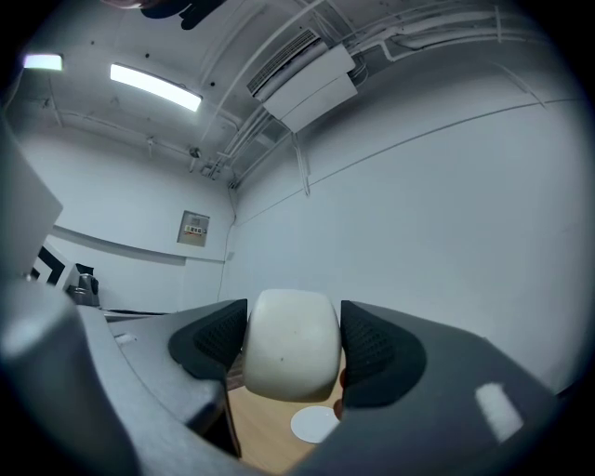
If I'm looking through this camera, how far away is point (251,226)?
Close to 1948 millimeters.
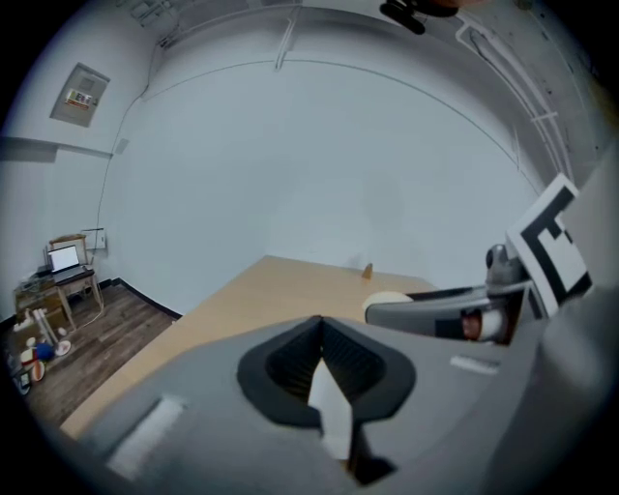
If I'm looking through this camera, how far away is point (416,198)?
Close to 729 millimeters.
